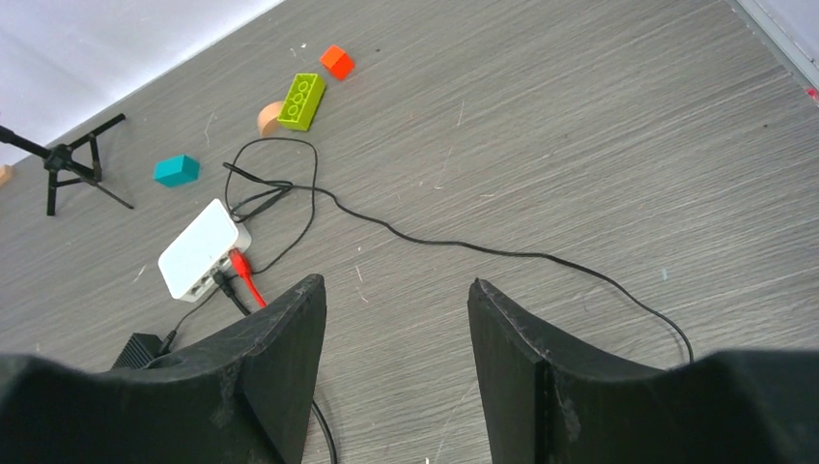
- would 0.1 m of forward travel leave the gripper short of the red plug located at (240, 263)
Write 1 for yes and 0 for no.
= 1
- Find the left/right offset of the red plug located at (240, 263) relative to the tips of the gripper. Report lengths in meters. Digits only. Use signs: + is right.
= -0.169
